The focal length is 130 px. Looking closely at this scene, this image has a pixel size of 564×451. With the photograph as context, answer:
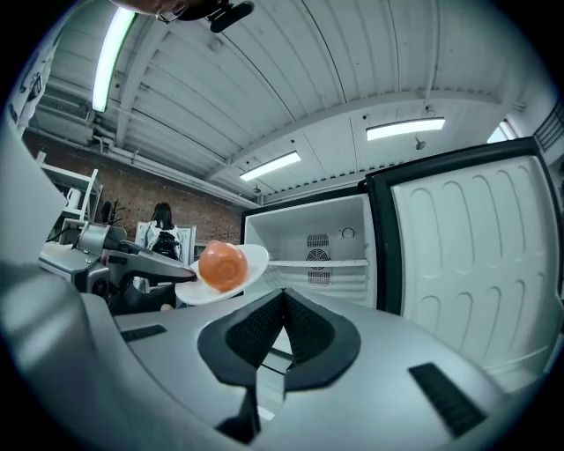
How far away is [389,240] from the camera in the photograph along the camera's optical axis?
18.4cm

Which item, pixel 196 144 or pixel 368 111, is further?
pixel 196 144

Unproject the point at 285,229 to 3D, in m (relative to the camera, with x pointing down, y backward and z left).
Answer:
(0.023, -0.577, -0.010)

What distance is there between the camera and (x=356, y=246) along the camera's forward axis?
1.417 feet

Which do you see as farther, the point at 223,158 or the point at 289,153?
the point at 223,158

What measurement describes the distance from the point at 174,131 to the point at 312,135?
85.72 inches

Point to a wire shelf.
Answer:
(312, 263)

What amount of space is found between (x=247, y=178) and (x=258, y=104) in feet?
4.16

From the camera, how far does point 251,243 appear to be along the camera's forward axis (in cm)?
44.7

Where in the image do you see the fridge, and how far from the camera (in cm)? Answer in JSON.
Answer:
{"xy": [322, 243], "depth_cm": 50.0}

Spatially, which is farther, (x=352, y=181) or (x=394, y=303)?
(x=352, y=181)

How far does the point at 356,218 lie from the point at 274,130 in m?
1.95

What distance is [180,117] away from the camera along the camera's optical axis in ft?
4.24

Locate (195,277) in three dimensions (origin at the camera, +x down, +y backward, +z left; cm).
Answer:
(6.8, -14.4, 11.2)

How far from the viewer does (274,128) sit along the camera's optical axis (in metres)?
1.70

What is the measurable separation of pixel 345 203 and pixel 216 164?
2.87m

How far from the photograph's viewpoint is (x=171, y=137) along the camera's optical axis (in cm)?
159.5

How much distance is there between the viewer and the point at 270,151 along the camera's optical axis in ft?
7.09

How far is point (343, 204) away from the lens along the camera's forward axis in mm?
320

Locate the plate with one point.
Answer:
(250,258)
